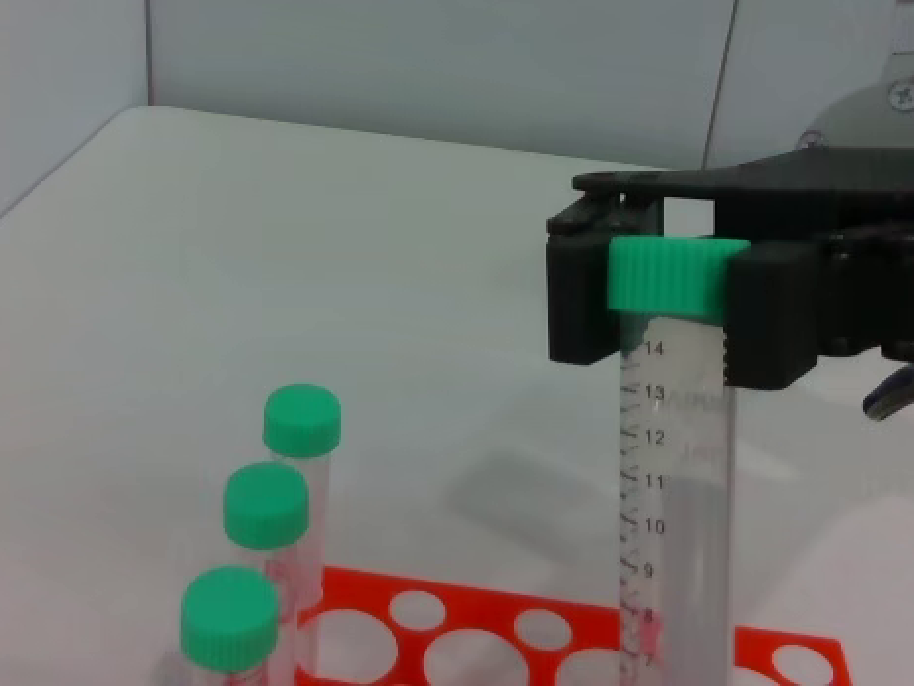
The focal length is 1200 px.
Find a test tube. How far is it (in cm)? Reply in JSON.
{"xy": [227, 602], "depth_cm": 25.6}
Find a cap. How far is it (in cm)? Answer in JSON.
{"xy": [302, 411], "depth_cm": 32.1}
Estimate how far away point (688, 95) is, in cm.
80.4
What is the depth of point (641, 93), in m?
0.808
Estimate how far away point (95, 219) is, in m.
0.666
